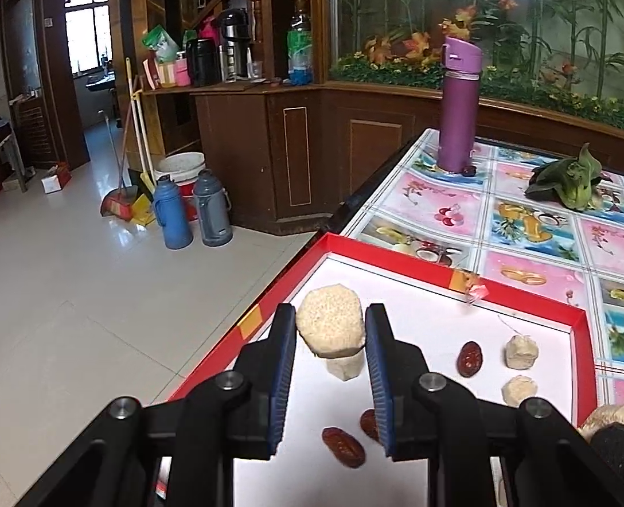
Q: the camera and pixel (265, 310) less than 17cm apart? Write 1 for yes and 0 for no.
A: 0
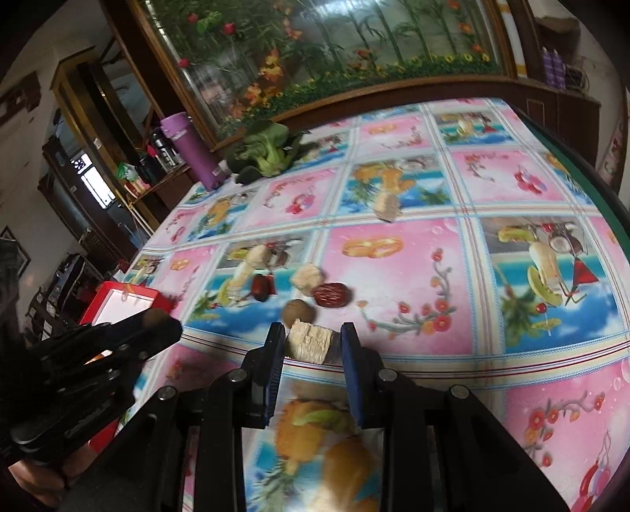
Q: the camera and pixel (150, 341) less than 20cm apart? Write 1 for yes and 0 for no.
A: 1
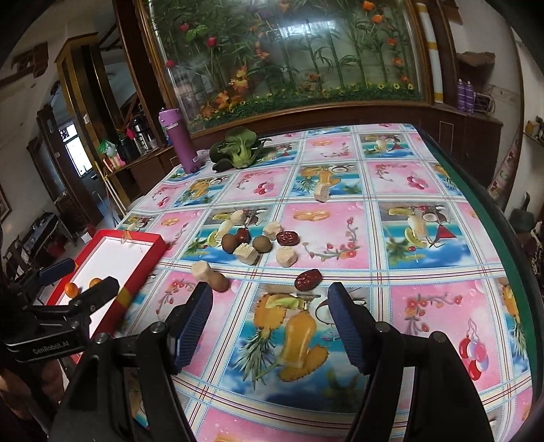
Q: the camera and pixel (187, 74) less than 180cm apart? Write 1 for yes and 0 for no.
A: 1
